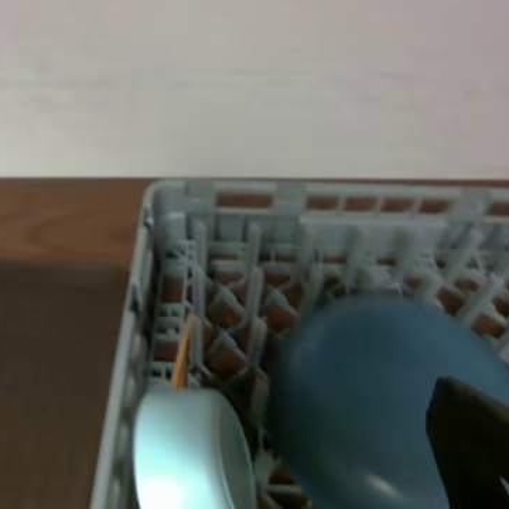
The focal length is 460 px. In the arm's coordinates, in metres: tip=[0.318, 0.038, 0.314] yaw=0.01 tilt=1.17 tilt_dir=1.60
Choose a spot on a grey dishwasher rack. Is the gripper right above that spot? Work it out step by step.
Grey dishwasher rack: at (355, 269)
Where the gripper would land: below the picture
Offset right in the picture ≈ 0.161 m
Offset up in the picture ≈ 0.286 m
Picture right, in the arm's axes = (cos(yaw), sin(yaw)) = (cos(0.01), sin(0.01)) = (1.000, 0.010)
Picture up, in the arm's axes = (-sin(yaw), cos(yaw)) = (-0.010, 1.000)
Move = offset right × picture right + offset up × picture up = 0.161 × (1.000, 0.010) + 0.286 × (-0.010, 1.000) = (0.158, 0.288) m
Target = tip + move = (0.318, 0.038) + (0.158, 0.288) = (0.476, 0.326) m
Distance to move = √(0.158² + 0.288²) = 0.328 m
Lined up (within 0.02 m)? 0.328 ≥ 0.02, so no
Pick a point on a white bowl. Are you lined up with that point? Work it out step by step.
White bowl: at (192, 453)
Where the gripper would land: below the picture
Offset right in the picture ≈ -0.008 m
Offset up in the picture ≈ 0.058 m
Picture right, in the arm's axes = (cos(yaw), sin(yaw)) = (cos(0.01), sin(0.01)) = (1.000, 0.010)
Picture up, in the arm's axes = (-sin(yaw), cos(yaw)) = (-0.010, 1.000)
Move = offset right × picture right + offset up × picture up = -0.008 × (1.000, 0.010) + 0.058 × (-0.010, 1.000) = (-0.009, 0.058) m
Target = tip + move = (0.318, 0.038) + (-0.009, 0.058) = (0.309, 0.096) m
Distance to move = √((-0.009)² + 0.058²) = 0.059 m
Lined up (within 0.02 m)? 0.059 ≥ 0.02, so no
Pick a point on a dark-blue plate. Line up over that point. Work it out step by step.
Dark-blue plate: at (385, 382)
Where the gripper would land: below the picture
Offset right in the picture ≈ 0.130 m
Offset up in the picture ≈ 0.119 m
Picture right, in the arm's axes = (cos(yaw), sin(yaw)) = (cos(0.01), sin(0.01)) = (1.000, 0.010)
Picture up, in the arm's axes = (-sin(yaw), cos(yaw)) = (-0.010, 1.000)
Move = offset right × picture right + offset up × picture up = 0.130 × (1.000, 0.010) + 0.119 × (-0.010, 1.000) = (0.129, 0.120) m
Target = tip + move = (0.318, 0.038) + (0.129, 0.120) = (0.447, 0.158) m
Distance to move = √(0.129² + 0.120²) = 0.176 m
Lined up already (within 0.02 m)? 0.176 ≥ 0.02, so no
